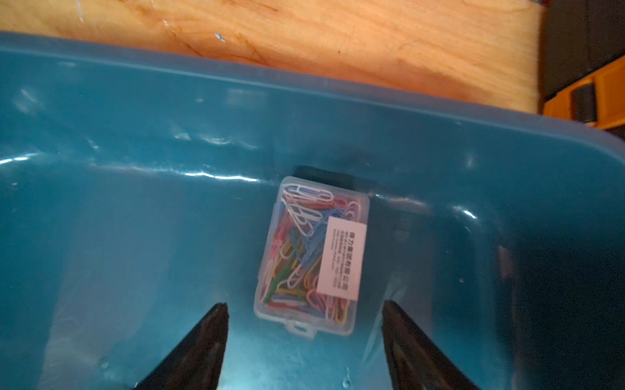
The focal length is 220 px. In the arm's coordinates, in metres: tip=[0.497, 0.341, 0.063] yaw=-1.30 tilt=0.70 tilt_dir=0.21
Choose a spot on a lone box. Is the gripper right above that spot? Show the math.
Lone box: pixel (309, 256)
Spot straight below the gripper: (303, 296)
Error right in the image ≈ 0.002 m
Error up in the image ≈ 0.023 m
Image right, in the arm's axes = (cos(yaw), sin(yaw)) = (cos(-1.30), sin(-1.30)) = (0.267, -0.964)
Image up, in the arm's axes = (-sin(yaw), cos(yaw)) = (0.964, 0.267)
Move = error right × image right + error up × image up = 0.002 × (0.267, -0.964) + 0.023 × (0.964, 0.267) = (0.023, 0.004) m
New position = tip + move = (0.497, 0.341) + (0.023, 0.004) = (0.520, 0.345) m
Length of the move = √(0.023² + 0.004²) = 0.023 m
Lined up (within 0.02 m)? 0.023 ≥ 0.02, so no
